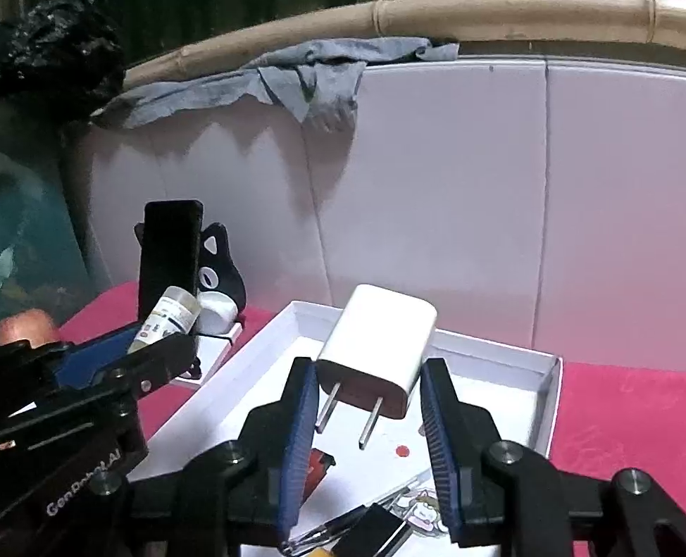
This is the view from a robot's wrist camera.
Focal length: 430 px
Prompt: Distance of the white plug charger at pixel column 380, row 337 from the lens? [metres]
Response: about 0.119 metres

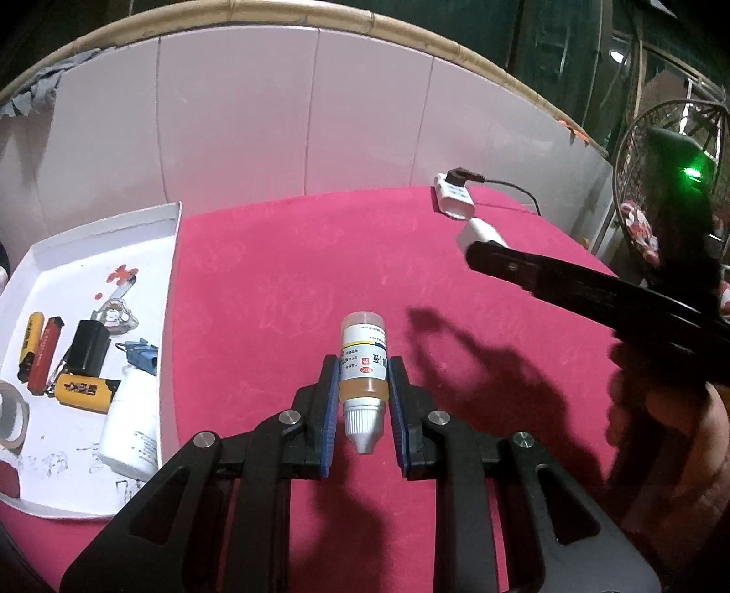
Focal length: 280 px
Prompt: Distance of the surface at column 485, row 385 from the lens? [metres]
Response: about 0.188 metres

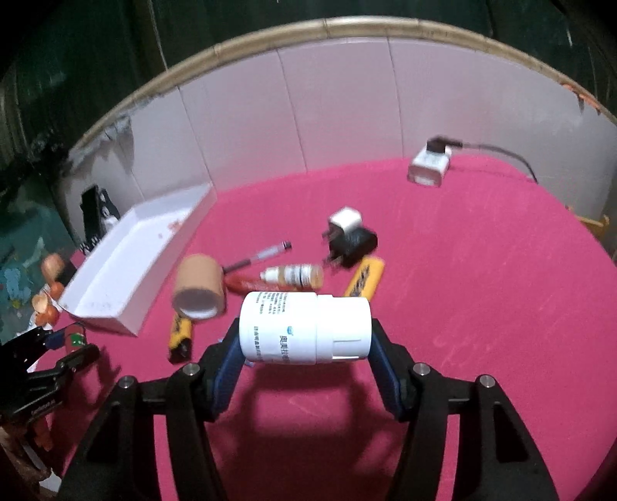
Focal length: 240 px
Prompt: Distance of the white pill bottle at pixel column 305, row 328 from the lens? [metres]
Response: about 0.098 metres

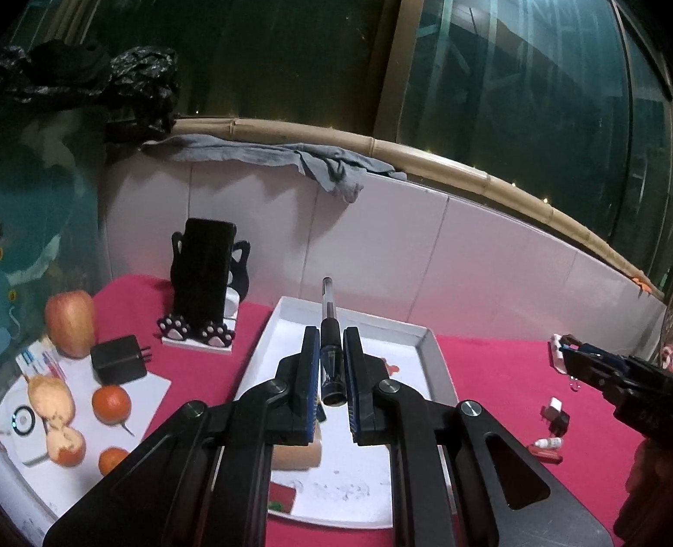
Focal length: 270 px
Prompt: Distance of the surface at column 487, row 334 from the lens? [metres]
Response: about 0.493 metres

